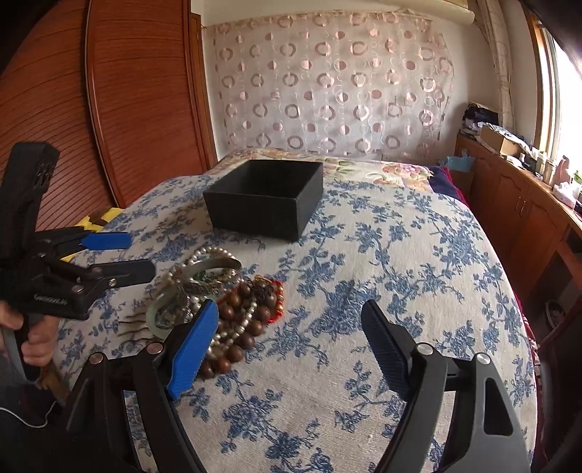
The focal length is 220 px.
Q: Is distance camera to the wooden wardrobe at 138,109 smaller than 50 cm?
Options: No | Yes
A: No
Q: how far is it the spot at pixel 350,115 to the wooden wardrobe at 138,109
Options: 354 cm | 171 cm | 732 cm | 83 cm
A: 171 cm
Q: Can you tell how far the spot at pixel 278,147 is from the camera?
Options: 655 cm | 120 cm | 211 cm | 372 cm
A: 211 cm
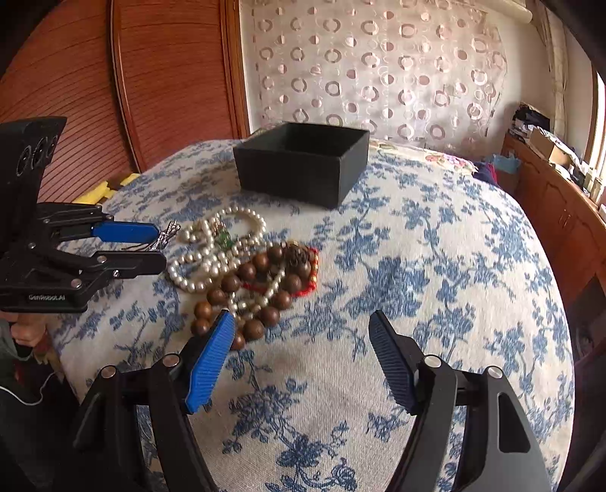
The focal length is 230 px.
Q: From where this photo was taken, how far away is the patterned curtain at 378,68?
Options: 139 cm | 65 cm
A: 139 cm
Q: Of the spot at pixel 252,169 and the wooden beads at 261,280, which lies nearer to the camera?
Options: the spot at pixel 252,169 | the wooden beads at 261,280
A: the wooden beads at 261,280
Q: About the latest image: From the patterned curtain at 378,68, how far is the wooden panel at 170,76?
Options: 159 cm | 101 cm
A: 159 cm
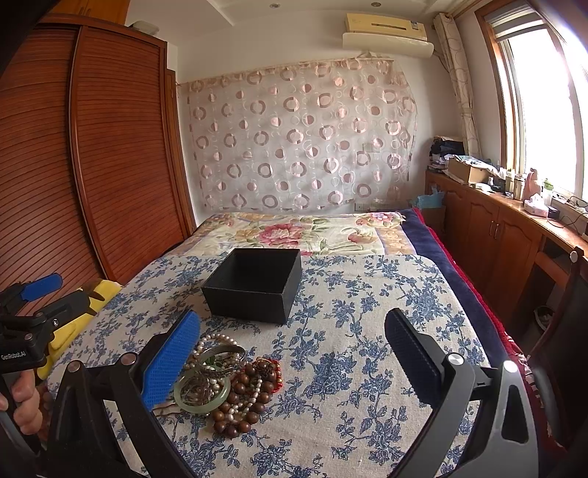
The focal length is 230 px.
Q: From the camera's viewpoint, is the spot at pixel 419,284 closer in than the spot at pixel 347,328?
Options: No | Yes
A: No
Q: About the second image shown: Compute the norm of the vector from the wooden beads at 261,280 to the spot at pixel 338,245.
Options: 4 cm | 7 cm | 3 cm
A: 7 cm
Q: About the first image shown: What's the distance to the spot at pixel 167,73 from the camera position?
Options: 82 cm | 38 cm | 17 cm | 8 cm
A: 82 cm
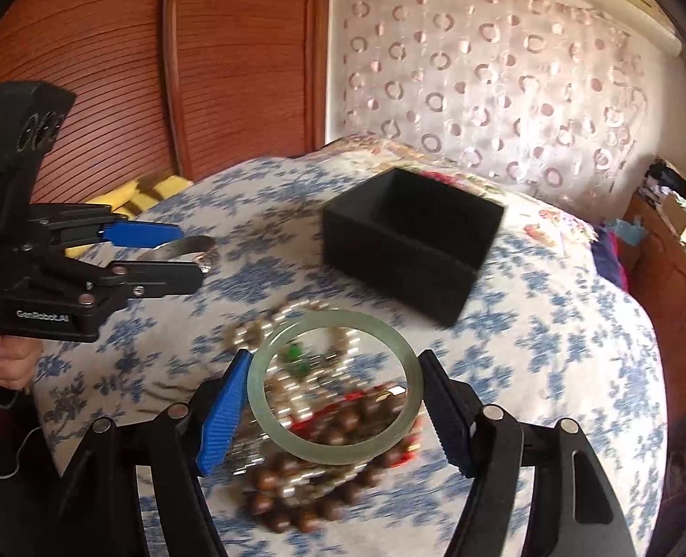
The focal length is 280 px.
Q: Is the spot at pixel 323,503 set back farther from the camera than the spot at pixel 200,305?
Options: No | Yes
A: No
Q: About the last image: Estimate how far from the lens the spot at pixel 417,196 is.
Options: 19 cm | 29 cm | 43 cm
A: 29 cm
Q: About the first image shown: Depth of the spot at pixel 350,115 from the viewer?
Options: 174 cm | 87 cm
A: 174 cm
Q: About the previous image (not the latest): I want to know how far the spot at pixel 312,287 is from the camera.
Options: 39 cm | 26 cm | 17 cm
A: 39 cm
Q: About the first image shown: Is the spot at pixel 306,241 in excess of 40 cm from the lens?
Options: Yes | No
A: No
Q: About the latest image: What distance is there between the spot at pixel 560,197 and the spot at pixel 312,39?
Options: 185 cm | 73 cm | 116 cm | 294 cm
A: 185 cm
